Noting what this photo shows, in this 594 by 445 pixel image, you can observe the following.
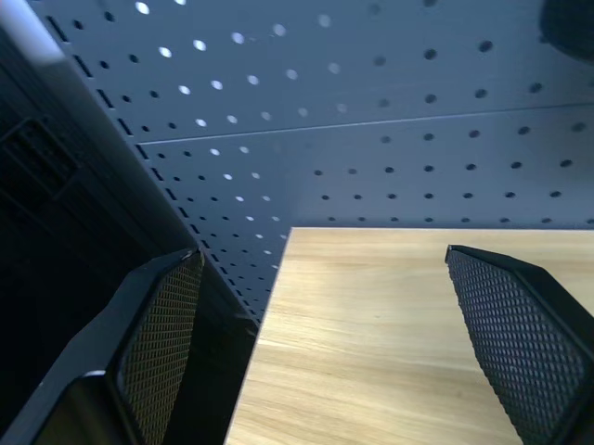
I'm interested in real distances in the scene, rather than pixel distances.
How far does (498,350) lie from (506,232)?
0.682ft

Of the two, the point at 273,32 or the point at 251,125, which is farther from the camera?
the point at 251,125

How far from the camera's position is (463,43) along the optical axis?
17.6cm

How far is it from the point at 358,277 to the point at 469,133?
12.2cm

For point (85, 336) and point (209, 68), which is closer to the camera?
point (85, 336)

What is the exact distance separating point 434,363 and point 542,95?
0.156 metres

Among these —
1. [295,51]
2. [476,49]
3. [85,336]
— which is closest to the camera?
[85,336]

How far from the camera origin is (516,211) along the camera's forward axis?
0.797 feet

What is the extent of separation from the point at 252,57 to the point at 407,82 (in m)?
0.090

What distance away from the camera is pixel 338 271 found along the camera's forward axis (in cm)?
27.8

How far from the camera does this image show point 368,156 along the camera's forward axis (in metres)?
0.244

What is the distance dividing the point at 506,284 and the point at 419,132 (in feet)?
0.522

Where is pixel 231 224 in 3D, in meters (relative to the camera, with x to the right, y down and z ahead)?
(-0.064, 0.000, 0.362)

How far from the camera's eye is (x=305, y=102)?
227 millimetres

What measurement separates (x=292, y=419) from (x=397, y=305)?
97 mm

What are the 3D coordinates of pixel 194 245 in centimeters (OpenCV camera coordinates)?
(-11.7, 2.4, 41.9)

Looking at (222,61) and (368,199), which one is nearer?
(222,61)

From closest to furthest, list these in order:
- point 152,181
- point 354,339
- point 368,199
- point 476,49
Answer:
point 476,49
point 354,339
point 368,199
point 152,181

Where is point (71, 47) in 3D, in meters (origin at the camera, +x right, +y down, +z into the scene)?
(-0.153, -0.120, 0.245)

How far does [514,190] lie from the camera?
0.231 meters

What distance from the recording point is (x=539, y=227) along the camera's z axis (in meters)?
0.247

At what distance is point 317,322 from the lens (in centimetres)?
25.5

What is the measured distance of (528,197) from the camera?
232mm
